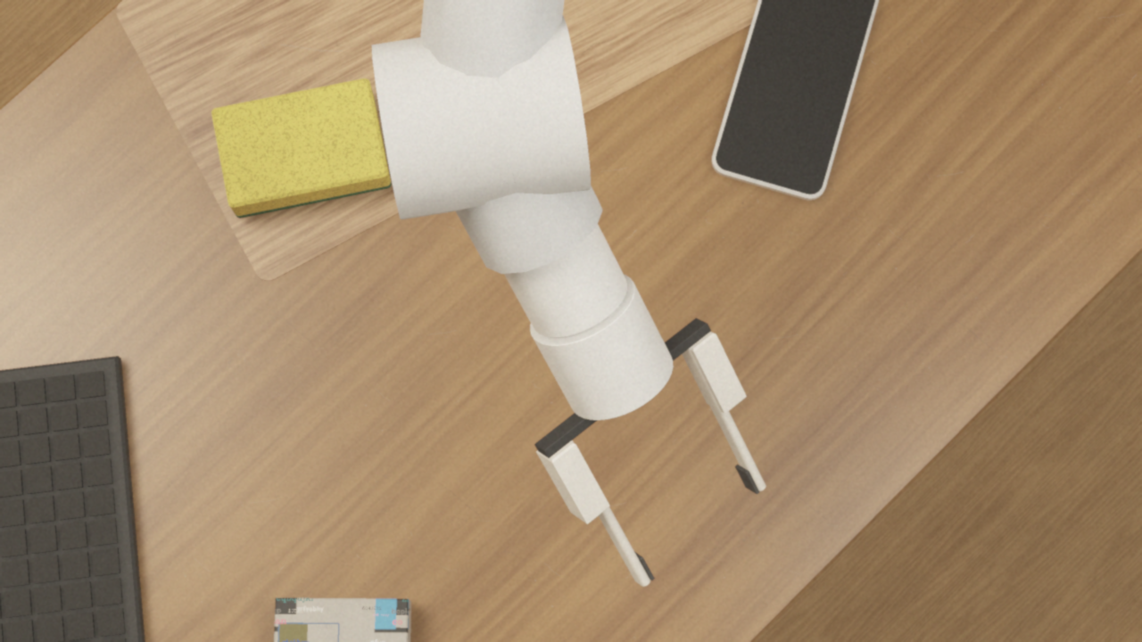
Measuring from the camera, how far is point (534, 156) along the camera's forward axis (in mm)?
944

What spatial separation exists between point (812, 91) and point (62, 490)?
552 mm

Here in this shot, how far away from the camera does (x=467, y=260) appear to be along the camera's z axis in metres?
1.332

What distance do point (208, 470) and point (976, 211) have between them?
0.530m

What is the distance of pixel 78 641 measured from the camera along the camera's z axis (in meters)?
1.269

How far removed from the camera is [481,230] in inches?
38.64

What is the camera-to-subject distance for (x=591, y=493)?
41.80 inches

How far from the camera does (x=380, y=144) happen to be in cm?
131.2

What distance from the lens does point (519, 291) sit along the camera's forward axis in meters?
1.010

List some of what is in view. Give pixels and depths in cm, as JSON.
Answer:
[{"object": "sponge", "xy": [301, 148], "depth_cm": 131.1}]

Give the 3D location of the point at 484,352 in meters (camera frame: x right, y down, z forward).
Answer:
(-0.057, 0.021, 1.320)

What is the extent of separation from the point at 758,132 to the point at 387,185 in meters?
0.247

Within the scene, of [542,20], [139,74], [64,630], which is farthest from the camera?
[139,74]

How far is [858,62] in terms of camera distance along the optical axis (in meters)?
1.350

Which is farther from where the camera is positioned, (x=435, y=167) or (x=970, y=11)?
(x=970, y=11)

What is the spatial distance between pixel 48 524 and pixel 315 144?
0.295 metres

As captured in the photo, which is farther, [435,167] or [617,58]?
[617,58]

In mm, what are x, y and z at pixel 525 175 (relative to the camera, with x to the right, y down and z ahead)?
(-21, -68, 951)
